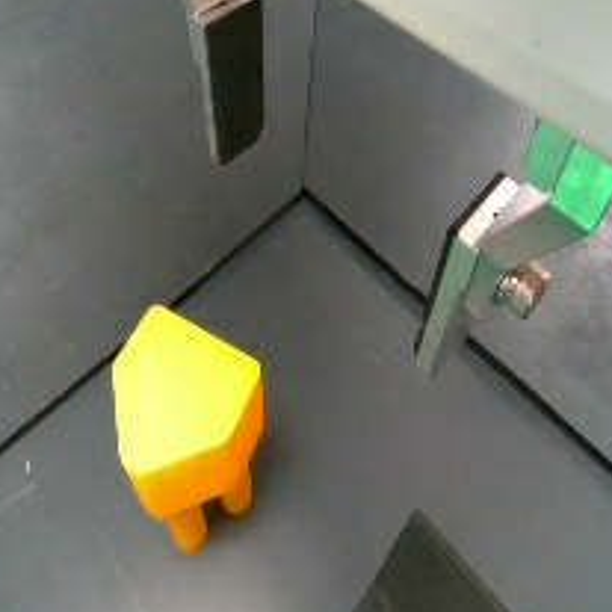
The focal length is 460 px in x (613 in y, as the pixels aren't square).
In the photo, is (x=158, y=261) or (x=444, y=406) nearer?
(x=444, y=406)

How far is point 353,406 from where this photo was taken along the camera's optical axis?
1.045 feet

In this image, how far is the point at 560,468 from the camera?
0.301 m

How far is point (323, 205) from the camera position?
41.8cm

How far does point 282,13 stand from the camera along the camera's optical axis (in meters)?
0.371

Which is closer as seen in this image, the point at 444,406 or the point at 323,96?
the point at 444,406

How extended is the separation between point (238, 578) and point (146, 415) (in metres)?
0.108

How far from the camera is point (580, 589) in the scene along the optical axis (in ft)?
0.870

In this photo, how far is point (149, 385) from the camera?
20.6 centimetres

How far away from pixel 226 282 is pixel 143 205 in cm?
7.6

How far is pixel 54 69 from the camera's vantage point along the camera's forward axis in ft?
0.979

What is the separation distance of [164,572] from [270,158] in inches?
9.85

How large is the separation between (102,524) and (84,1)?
0.252m

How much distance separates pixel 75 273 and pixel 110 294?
0.083 feet

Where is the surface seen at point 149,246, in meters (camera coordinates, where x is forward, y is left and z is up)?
(0.339, 0.115, 0.033)

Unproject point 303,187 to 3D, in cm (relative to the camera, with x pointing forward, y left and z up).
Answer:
(42.4, 0.3, 8.1)

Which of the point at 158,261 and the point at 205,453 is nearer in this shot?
the point at 205,453

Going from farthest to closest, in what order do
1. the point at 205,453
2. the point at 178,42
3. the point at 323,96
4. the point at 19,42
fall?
the point at 323,96, the point at 178,42, the point at 19,42, the point at 205,453

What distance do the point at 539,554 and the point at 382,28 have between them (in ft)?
0.918

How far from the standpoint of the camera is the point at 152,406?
201 millimetres

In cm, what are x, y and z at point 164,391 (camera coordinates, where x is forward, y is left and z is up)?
(20.5, 6.3, -2.9)

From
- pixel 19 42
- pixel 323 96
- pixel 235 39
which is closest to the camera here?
pixel 235 39

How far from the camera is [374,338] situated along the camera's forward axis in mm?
347
